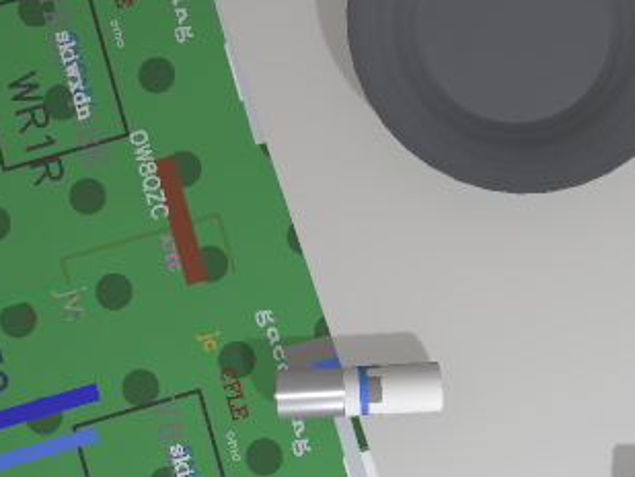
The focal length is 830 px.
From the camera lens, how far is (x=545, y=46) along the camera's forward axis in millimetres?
371

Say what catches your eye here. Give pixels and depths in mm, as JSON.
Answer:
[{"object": "plate", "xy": [523, 19], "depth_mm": 372}, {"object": "battery", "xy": [358, 391], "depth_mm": 346}]

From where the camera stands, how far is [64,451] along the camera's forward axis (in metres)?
0.367

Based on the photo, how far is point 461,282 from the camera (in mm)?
370

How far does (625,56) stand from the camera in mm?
367

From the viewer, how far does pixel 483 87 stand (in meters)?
0.370

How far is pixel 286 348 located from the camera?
36.9 centimetres

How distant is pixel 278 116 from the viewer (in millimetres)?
374

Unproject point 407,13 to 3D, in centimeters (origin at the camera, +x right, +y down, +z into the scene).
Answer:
(4.0, -10.0, 36.9)

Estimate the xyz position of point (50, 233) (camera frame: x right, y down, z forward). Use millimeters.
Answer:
(-120, -2, 373)

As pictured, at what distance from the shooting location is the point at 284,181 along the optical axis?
373mm
